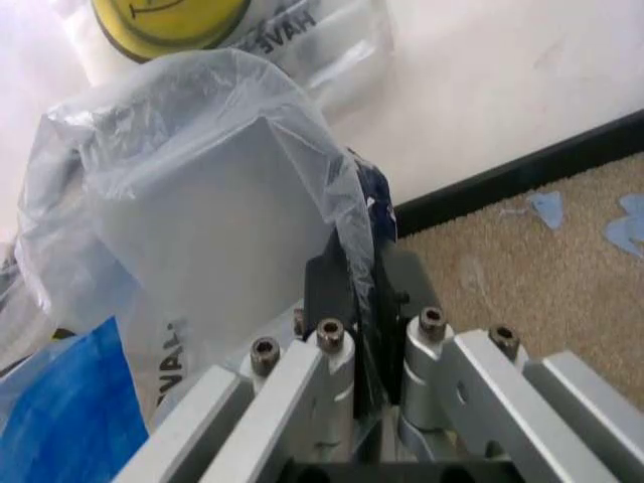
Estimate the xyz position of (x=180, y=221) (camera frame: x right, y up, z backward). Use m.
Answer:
(-0.063, 0.008, -0.150)

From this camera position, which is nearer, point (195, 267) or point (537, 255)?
point (195, 267)

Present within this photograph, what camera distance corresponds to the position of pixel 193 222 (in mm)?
150

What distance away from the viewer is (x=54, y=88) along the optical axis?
0.377 metres

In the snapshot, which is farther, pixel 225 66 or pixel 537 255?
pixel 537 255

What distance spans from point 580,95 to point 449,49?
18.5 cm

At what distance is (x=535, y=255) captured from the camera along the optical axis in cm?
42.9

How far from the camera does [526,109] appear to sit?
41.2 centimetres

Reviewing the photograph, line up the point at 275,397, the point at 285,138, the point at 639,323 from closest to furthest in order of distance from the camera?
the point at 275,397 → the point at 285,138 → the point at 639,323

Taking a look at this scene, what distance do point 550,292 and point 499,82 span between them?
0.204m

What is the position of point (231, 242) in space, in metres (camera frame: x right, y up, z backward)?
(-0.041, 0.001, -0.153)

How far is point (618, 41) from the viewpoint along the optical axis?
370 millimetres

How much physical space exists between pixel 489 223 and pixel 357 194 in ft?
1.443

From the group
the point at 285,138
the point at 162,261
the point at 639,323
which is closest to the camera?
the point at 285,138

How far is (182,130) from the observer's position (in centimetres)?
13.7

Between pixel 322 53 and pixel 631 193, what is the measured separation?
0.420m

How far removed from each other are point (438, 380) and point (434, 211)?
44.2cm

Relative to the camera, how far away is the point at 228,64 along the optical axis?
0.128m

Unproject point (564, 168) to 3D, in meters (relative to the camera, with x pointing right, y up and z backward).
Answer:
(0.346, 0.081, -0.453)

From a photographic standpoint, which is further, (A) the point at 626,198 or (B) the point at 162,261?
(A) the point at 626,198

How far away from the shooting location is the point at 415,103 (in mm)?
404

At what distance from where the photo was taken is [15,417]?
4.14 inches

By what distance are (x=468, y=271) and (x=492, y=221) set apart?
7.3 centimetres
